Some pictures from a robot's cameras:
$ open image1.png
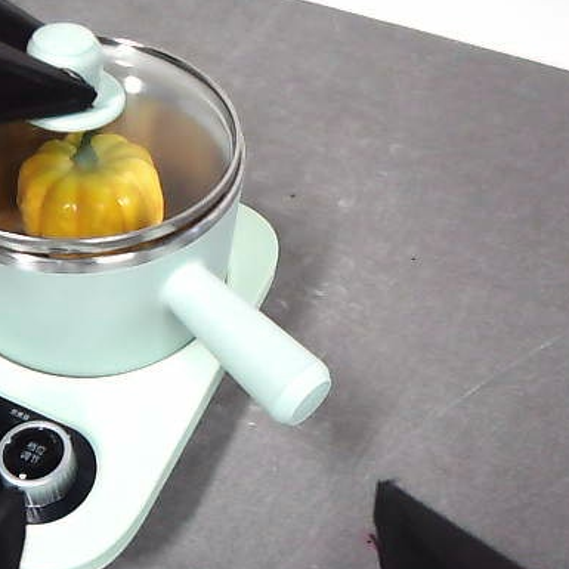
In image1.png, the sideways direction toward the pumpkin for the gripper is left.
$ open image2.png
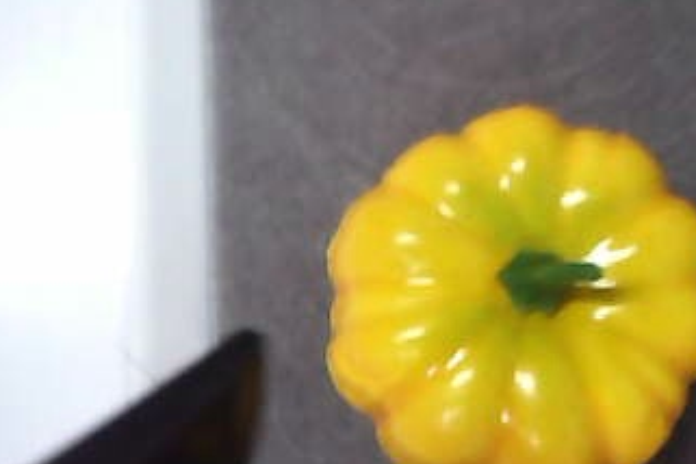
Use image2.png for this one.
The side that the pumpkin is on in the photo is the right.
